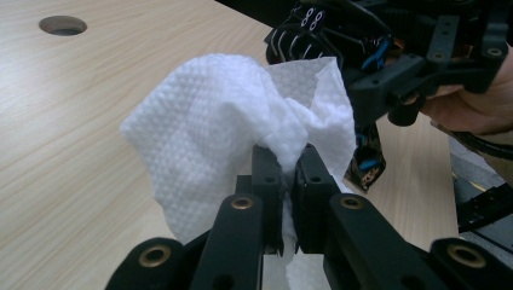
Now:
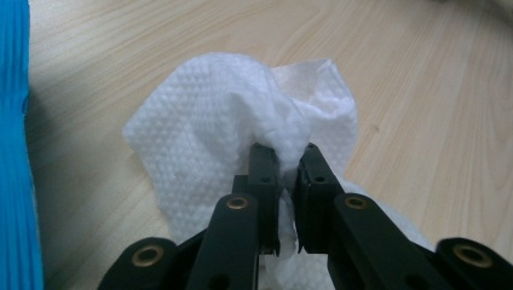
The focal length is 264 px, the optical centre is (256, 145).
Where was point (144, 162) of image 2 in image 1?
moved
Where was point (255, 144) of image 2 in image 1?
moved
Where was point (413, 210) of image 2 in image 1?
out of view
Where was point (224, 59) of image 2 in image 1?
moved
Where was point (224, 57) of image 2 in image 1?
moved
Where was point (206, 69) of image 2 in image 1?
moved
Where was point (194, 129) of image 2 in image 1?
moved
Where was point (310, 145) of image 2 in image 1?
on the gripper
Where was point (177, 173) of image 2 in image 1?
moved
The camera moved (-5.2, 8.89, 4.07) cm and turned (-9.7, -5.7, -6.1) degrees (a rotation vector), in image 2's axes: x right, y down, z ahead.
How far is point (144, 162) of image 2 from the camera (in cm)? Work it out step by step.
Same point in image 1: it moved, so can't triangulate
Depth by eye ≈ 10.1 cm
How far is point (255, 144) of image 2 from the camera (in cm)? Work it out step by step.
Same point in image 1: it moved, so can't triangulate
Depth by eye ≈ 8.8 cm
